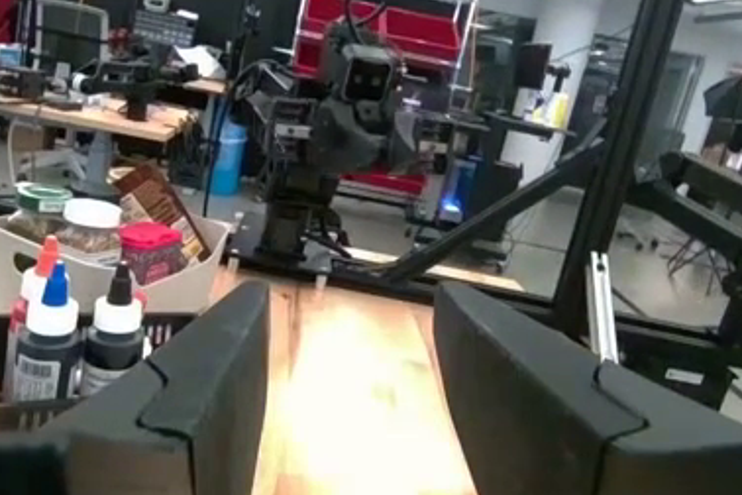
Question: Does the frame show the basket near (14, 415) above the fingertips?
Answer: no

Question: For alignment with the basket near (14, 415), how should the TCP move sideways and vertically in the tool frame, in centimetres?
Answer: 16.5 centimeters left; 17.0 centimeters down

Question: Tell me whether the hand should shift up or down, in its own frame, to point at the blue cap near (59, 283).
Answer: down

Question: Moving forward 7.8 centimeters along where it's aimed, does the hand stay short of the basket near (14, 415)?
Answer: yes

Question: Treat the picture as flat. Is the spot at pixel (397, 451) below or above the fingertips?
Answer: below

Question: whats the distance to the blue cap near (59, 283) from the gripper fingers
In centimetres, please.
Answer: around 29.4 centimeters

